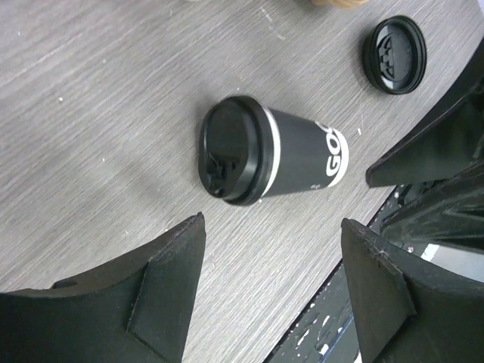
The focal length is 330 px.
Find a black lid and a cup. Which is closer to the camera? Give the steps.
Black lid: at (394, 54), depth ≈ 40.3 cm
Cup: at (271, 154), depth ≈ 24.0 cm
Depths: 24.0 < 40.3
Answer: cup
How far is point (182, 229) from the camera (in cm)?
12.3
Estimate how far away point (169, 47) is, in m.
0.283
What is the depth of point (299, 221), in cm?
35.9
